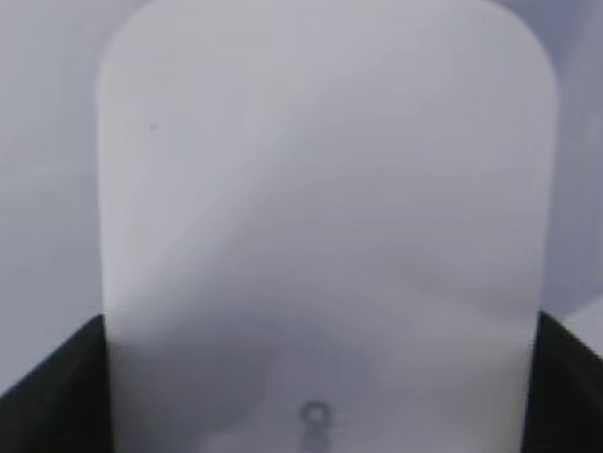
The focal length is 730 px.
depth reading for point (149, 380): 0.107m
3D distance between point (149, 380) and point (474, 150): 0.056m
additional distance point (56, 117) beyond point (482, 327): 0.031m
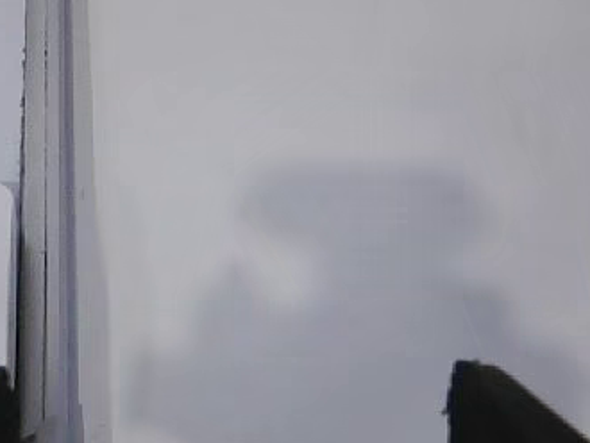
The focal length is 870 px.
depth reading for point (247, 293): 0.357m
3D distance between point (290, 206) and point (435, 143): 0.078m
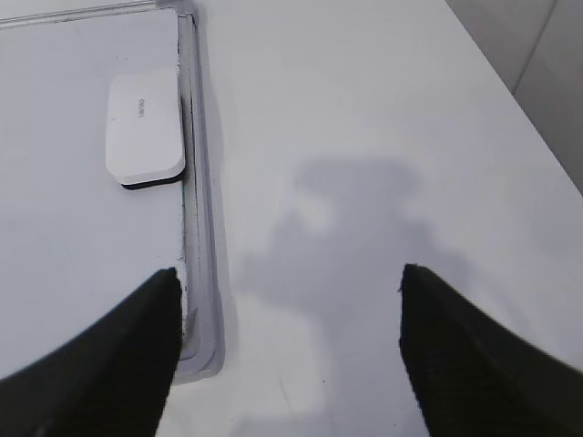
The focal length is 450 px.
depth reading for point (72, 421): 0.062m
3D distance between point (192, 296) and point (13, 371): 0.122m
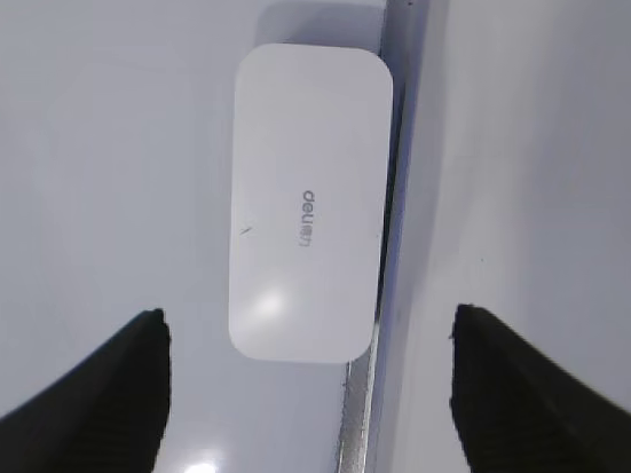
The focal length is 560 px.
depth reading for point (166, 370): 0.116m
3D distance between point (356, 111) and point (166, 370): 0.129m
